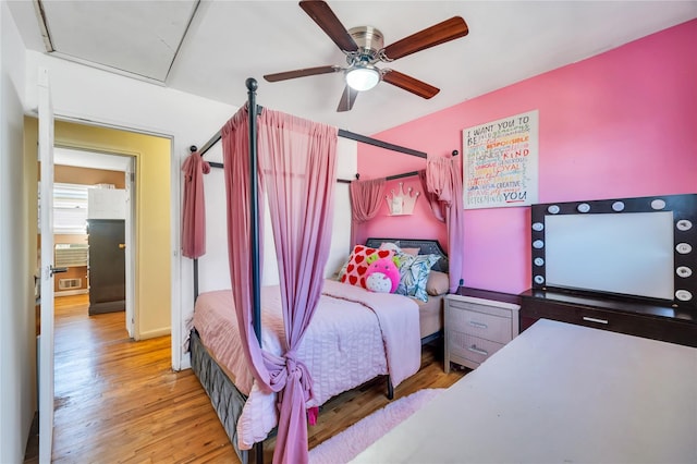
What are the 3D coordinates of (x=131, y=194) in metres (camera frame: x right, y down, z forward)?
(-2.73, -0.47, 3.48)

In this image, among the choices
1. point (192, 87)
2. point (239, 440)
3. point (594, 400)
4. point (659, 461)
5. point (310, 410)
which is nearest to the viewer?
point (659, 461)

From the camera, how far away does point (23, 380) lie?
1.59 metres

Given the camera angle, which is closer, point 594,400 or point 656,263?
point 594,400

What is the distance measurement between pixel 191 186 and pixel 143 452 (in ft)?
6.23

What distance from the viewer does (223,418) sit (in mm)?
1771

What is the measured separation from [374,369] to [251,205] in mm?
1398

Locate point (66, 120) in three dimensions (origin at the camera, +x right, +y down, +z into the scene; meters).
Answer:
(-2.17, -0.86, 2.14)

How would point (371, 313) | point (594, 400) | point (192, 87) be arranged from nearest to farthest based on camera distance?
1. point (594, 400)
2. point (371, 313)
3. point (192, 87)

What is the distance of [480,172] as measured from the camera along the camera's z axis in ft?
8.79

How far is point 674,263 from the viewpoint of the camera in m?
1.76

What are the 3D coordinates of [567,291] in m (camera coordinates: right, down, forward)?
(1.70, 0.46, 2.15)

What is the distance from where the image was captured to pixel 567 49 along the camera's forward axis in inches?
79.7

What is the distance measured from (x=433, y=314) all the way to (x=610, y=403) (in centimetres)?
195

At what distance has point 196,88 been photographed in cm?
257

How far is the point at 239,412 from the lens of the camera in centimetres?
155

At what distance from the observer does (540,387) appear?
0.67m

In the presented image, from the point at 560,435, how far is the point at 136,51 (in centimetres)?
300

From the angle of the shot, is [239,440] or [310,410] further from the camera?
[310,410]

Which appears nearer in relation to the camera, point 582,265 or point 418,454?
point 418,454

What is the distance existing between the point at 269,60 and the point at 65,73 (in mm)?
1548

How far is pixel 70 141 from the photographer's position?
2.98 m

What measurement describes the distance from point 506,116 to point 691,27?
1.08 m
